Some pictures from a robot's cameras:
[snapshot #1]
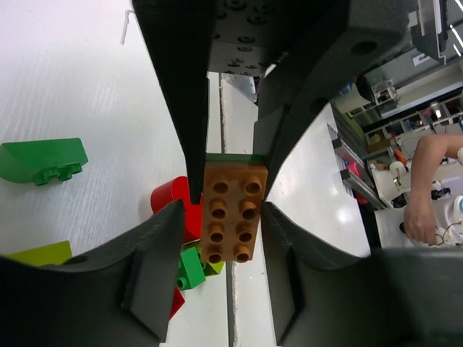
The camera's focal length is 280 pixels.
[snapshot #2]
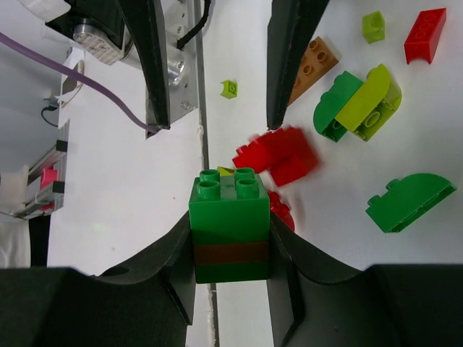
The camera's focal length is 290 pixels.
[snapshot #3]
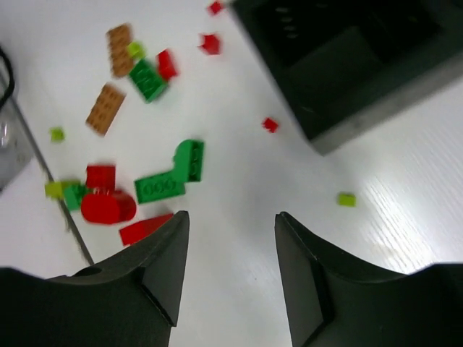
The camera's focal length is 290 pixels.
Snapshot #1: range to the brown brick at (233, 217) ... 0.15 m
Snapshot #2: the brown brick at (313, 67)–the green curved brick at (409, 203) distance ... 0.15 m
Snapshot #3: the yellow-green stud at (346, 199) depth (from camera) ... 0.28 m
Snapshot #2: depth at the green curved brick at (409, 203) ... 0.17 m
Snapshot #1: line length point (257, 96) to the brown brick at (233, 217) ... 0.42 m
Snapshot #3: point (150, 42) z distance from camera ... 0.36 m
